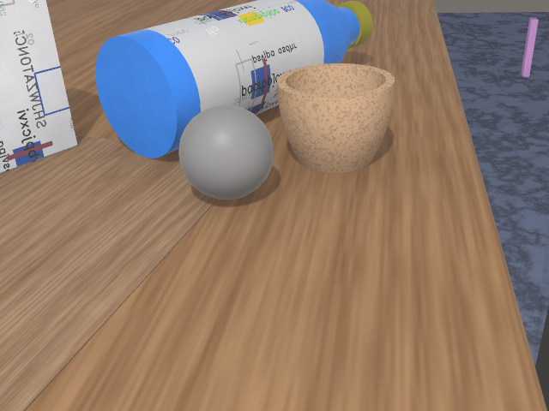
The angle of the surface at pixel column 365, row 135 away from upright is 12 deg.
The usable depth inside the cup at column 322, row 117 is 36 millimeters.
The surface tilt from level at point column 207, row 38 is 36 deg.
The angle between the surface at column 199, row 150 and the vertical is 26 deg.
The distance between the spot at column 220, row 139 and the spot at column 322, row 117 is 49 millimeters.
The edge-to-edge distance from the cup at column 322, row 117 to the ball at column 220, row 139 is 15 millimeters.
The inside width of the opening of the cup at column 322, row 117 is 46 millimeters.
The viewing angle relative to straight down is 61 deg.
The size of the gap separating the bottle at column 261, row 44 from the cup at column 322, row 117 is 22 millimeters.
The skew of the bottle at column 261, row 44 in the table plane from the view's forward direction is 41 deg.
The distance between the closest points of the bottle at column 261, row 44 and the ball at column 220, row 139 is 16 millimeters.
